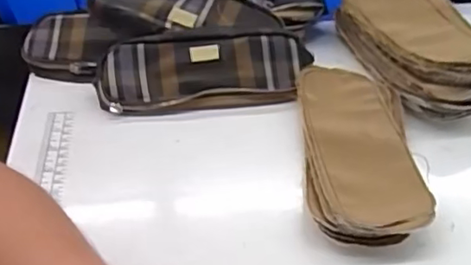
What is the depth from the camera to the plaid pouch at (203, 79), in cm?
51.1
